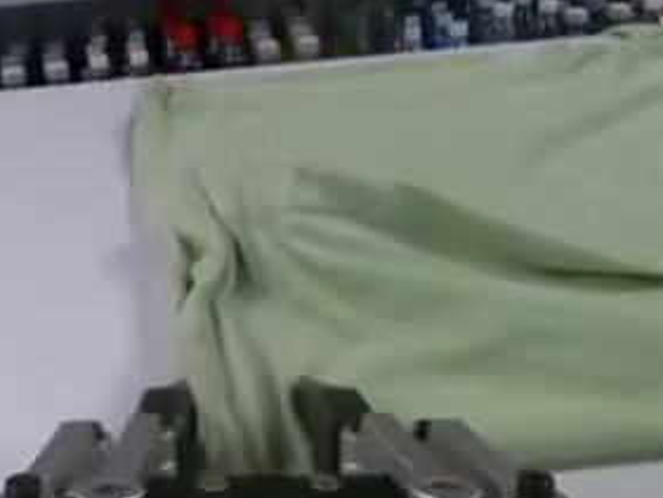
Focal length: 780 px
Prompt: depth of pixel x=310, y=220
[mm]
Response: 319

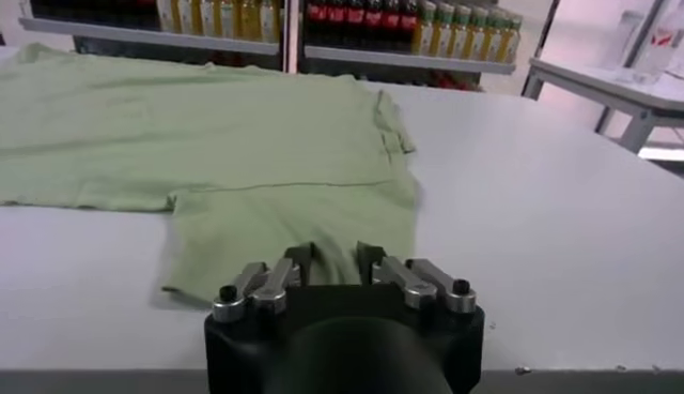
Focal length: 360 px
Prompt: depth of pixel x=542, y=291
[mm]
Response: 224

